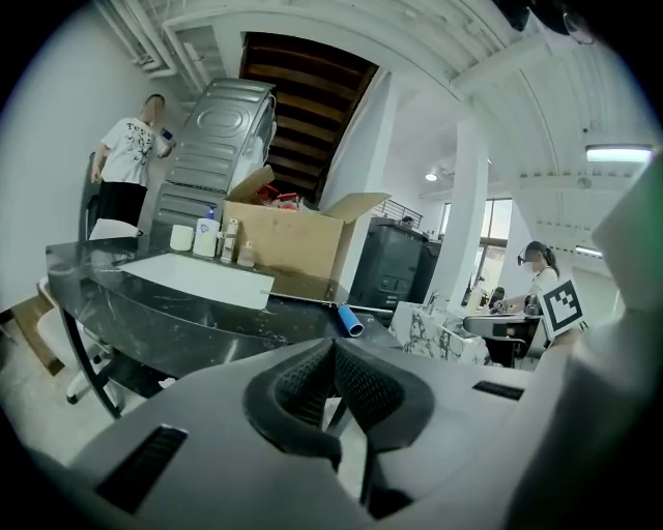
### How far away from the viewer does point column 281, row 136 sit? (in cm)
169.3

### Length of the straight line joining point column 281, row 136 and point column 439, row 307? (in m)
2.612

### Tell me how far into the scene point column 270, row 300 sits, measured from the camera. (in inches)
14.1

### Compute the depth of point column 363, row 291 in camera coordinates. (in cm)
122.8

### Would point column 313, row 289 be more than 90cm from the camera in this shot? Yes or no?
no

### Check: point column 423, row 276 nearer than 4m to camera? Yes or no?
yes

